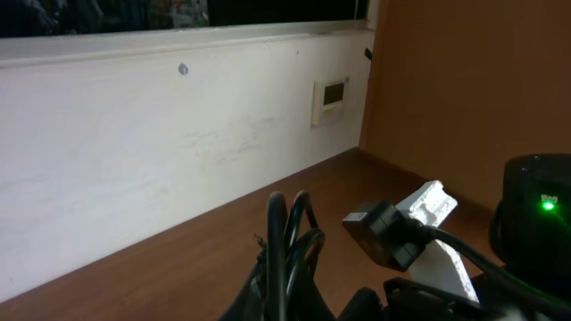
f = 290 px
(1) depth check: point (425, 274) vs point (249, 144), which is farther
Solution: point (249, 144)
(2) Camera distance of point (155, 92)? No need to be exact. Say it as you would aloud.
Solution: fifty centimetres
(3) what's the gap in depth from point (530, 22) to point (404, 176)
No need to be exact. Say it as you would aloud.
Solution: twenty-five centimetres
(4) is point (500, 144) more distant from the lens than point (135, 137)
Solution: yes
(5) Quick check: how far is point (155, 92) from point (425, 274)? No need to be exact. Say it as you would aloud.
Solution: forty-nine centimetres
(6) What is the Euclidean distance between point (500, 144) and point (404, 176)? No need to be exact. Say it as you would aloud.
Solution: twenty-five centimetres
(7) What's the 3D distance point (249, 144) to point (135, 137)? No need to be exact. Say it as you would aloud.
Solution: twenty-five centimetres
